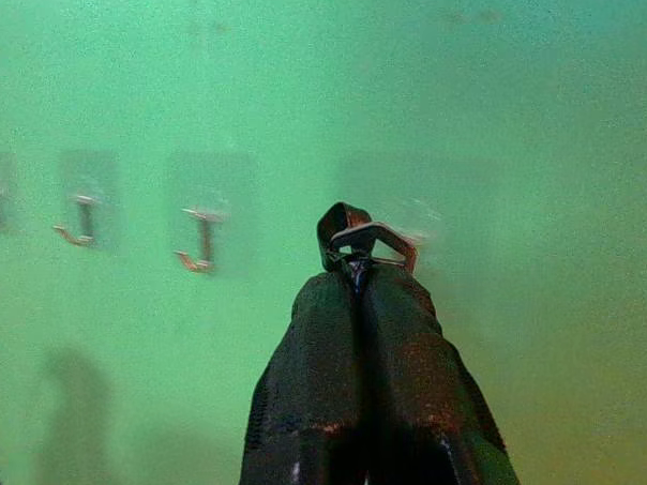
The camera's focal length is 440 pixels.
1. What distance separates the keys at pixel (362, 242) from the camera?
0.109 meters.
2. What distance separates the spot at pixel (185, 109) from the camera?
0.168 meters.
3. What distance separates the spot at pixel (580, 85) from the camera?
0.106 meters.
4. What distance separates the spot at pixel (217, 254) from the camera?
0.172 meters.
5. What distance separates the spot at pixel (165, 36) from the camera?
0.167 meters.
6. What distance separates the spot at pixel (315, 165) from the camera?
0.145 meters.
